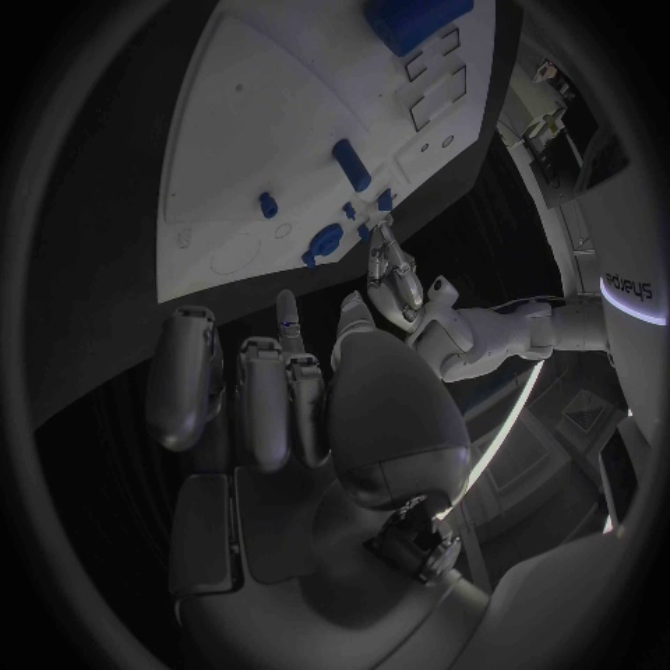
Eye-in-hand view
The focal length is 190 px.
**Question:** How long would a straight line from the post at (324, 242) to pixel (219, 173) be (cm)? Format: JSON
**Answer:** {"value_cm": 20.6}

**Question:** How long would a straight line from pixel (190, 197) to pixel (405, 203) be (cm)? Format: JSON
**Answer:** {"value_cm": 40.8}

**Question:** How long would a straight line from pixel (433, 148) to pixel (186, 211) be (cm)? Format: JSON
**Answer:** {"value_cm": 30.2}

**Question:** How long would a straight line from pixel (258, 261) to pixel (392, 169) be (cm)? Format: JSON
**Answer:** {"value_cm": 21.4}

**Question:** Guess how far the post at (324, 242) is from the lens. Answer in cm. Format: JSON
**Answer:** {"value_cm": 28.3}

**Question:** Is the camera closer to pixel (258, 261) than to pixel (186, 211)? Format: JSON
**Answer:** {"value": false}

